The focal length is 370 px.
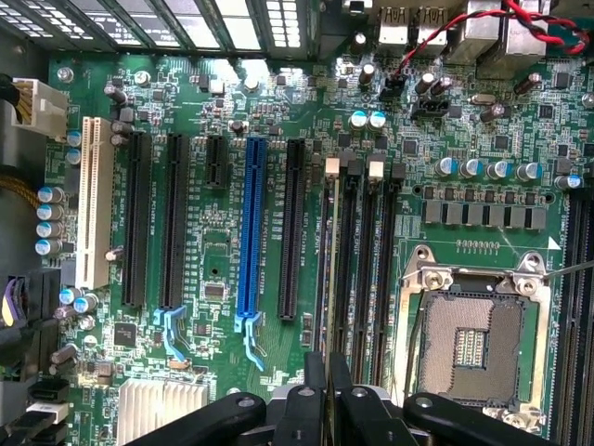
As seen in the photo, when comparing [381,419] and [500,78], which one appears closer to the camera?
[381,419]

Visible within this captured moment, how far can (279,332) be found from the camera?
19.3 cm

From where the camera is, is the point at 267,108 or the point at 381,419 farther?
the point at 267,108

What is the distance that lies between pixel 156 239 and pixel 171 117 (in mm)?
65

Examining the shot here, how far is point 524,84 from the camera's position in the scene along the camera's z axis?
175mm

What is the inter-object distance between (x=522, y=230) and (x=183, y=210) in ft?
0.575

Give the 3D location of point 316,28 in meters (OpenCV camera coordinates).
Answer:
(0.009, -0.089, 0.163)

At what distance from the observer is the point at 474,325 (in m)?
0.187

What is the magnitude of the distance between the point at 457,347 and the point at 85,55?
24.8cm

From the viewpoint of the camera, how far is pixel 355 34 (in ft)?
0.609

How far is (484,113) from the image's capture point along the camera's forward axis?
18.0cm

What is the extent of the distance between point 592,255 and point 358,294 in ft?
0.391

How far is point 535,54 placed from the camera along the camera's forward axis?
0.155 m

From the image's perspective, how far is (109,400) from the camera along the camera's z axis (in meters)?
0.198

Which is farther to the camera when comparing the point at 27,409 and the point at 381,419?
the point at 27,409

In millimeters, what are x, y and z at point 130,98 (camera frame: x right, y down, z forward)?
(-88, -68, 192)

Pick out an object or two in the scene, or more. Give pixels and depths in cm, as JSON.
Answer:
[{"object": "CPU socket", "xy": [469, 343], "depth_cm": 18.7}]

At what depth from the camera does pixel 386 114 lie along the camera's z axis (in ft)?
0.616
